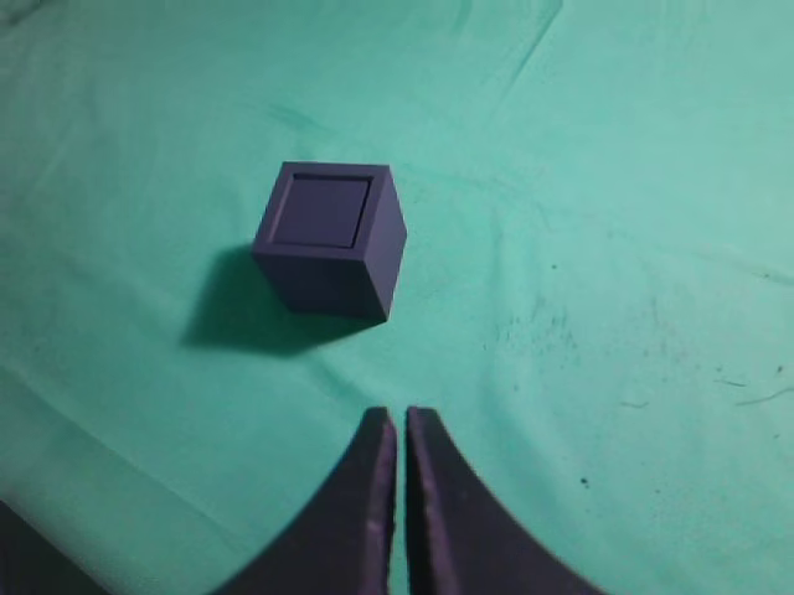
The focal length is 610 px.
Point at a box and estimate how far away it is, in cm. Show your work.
Pixel: (325, 283)
Endpoints: (318, 312), (342, 164)
Size in the image = sqrt((342 - 318)^2 + (312 - 164)^2) = 150 px
Real size: about 11.3 cm
Depth = focal length * real size / size in the image = 610 * 11.3 / 150 = 46.0 cm
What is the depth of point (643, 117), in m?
0.517
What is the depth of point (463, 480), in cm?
8.8
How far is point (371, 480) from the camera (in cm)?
8.7
